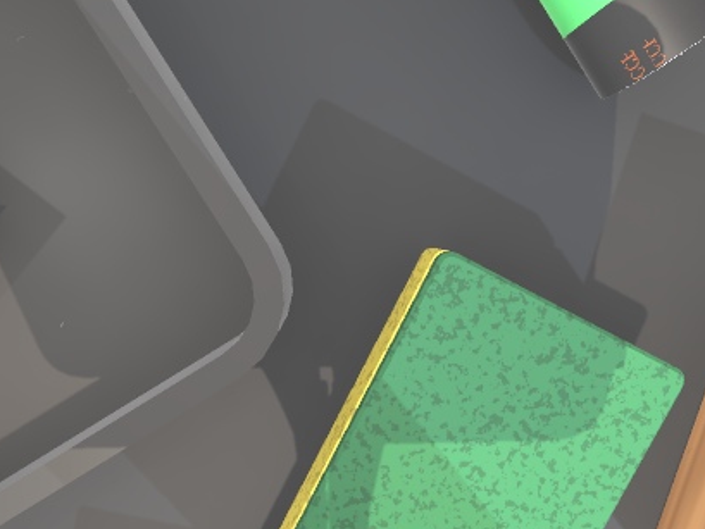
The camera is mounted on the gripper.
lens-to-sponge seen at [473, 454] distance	13.4 cm
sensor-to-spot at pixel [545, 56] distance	15.6 cm
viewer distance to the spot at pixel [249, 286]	15.4 cm
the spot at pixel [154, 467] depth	16.0 cm
